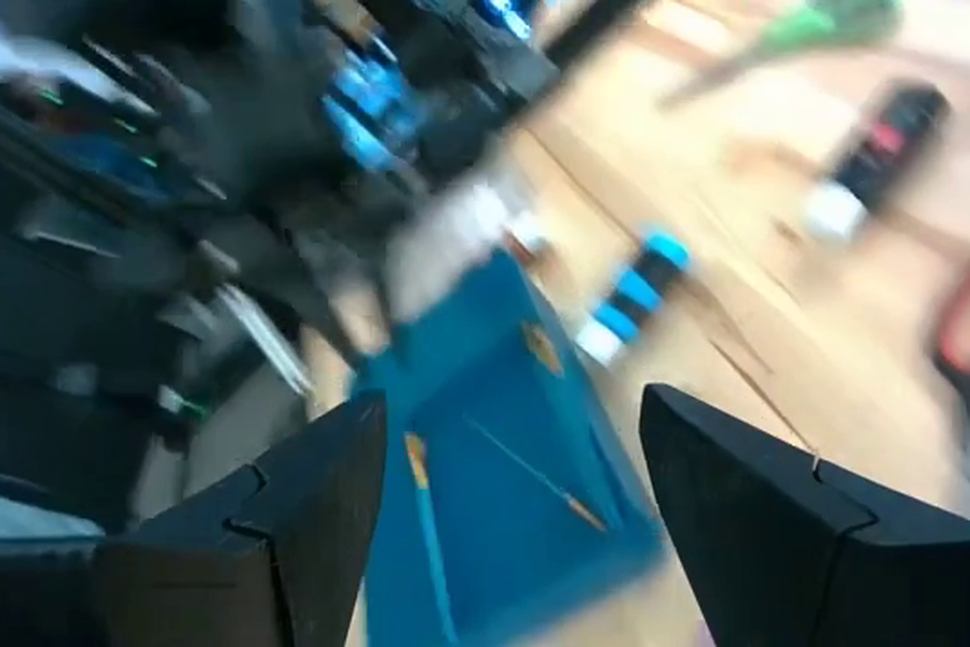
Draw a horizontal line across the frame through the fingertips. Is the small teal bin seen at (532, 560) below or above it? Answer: below
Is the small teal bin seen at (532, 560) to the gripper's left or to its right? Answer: right
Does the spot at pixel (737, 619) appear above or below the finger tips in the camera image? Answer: below
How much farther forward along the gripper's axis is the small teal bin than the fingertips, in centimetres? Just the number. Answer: 20.6
